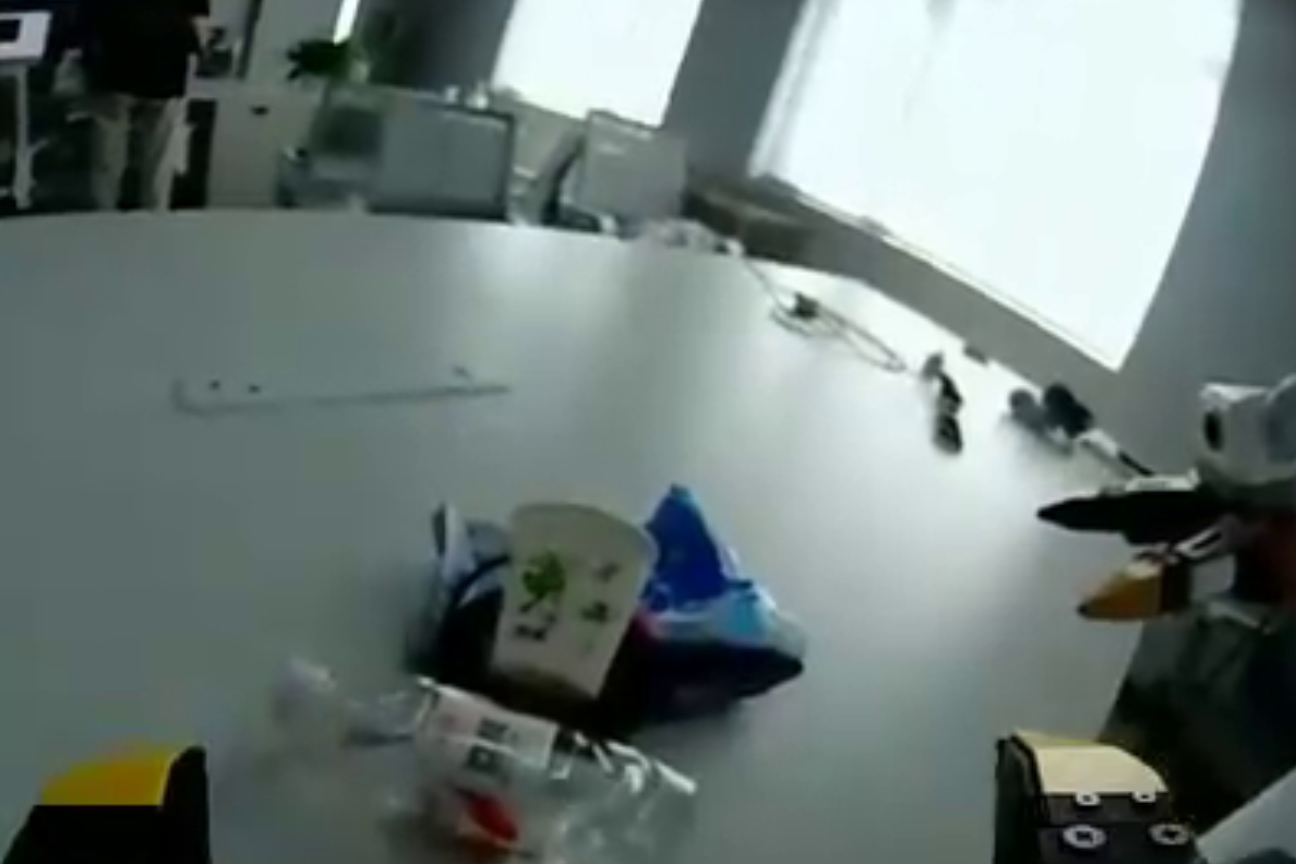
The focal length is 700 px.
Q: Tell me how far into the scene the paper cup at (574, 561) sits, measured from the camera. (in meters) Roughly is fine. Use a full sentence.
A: The paper cup at (574, 561) sits 0.32 m from the camera.
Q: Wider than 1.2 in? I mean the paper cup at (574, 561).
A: yes
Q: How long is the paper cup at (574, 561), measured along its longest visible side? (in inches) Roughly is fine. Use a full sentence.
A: The estimated length of the paper cup at (574, 561) is 3 in.
